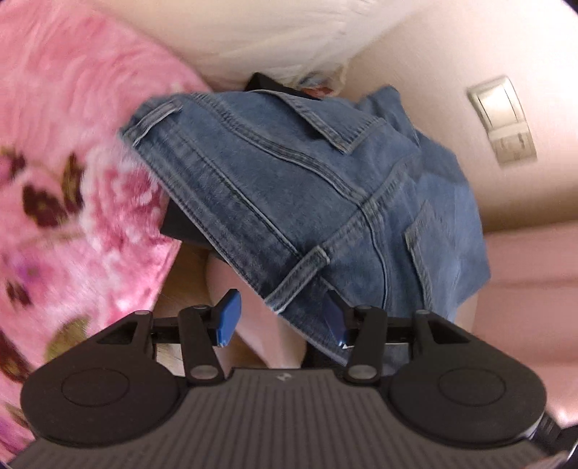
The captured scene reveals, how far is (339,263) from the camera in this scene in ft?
0.568

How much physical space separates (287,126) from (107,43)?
189 millimetres

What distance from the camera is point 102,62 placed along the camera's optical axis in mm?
159

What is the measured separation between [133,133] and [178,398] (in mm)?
172

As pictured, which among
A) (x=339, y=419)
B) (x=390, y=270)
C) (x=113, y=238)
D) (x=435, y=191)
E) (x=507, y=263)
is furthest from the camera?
(x=507, y=263)

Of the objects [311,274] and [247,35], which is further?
[247,35]

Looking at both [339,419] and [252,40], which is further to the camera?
[252,40]

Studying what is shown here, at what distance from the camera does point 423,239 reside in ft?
0.677

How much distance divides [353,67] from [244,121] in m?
0.356

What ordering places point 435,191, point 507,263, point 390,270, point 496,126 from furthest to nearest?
point 507,263
point 496,126
point 435,191
point 390,270

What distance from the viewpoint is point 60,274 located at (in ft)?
0.459

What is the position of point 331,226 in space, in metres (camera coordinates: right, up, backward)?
(0.030, 0.003, -0.176)

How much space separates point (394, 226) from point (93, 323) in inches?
9.08

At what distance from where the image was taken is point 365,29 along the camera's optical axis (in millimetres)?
207

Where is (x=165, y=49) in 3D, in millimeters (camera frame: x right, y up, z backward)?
(-109, 164, -187)

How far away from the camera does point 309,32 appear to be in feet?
0.632

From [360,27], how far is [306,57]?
0.065 metres

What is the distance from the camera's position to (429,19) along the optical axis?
0.270m

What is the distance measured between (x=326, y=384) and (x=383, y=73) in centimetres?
49.3

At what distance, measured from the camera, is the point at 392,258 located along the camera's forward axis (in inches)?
7.44

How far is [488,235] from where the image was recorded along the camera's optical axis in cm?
51.3

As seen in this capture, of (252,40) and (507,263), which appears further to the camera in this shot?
(507,263)

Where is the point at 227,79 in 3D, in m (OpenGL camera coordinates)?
(-0.055, 0.144, -0.226)
